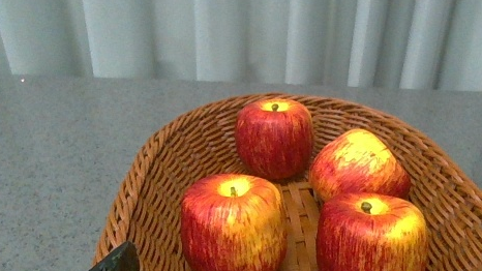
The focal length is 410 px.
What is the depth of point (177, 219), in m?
0.31
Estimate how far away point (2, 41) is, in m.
0.68
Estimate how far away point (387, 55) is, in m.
0.66
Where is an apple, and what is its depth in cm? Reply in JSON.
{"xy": [371, 250], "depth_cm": 22.6}
